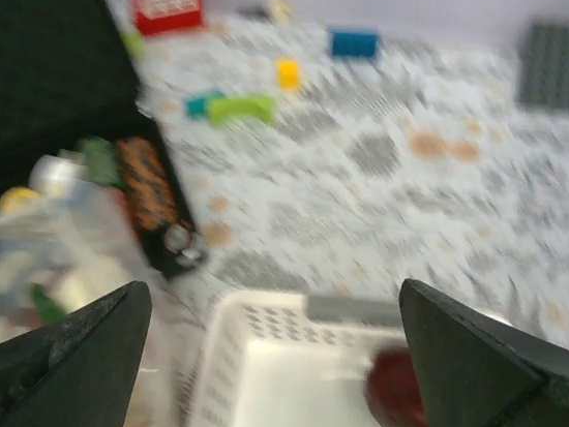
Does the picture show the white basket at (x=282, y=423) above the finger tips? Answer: no
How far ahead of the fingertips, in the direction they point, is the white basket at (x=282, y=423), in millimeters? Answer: 33 millimeters
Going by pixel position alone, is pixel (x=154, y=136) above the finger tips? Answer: yes
